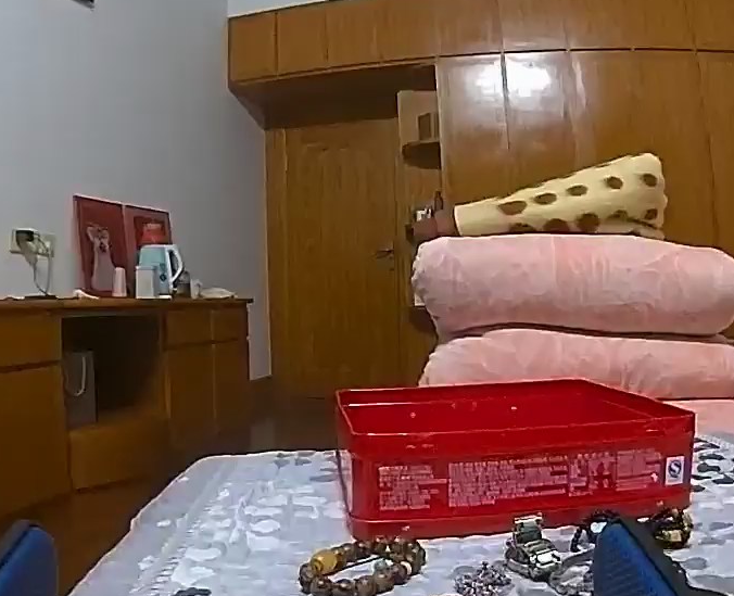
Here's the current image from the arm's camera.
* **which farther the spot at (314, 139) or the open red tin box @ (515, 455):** spot at (314, 139)
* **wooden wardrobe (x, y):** (542, 159)
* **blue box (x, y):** not in view
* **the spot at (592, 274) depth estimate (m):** 1.18
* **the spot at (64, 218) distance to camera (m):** 2.58
